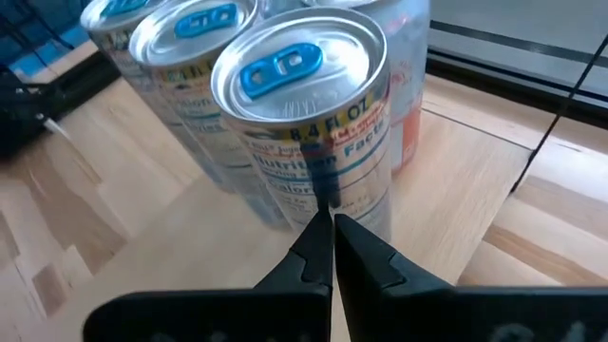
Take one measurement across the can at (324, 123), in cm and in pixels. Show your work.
Real span ~ 4.9 cm
Edge pixels: (230, 124), (389, 123)
Apparent span = sqrt((389 - 230)**2 + (124 - 123)**2) = 159 px
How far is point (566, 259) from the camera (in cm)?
20.3
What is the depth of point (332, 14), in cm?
9.9
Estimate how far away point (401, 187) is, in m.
0.208
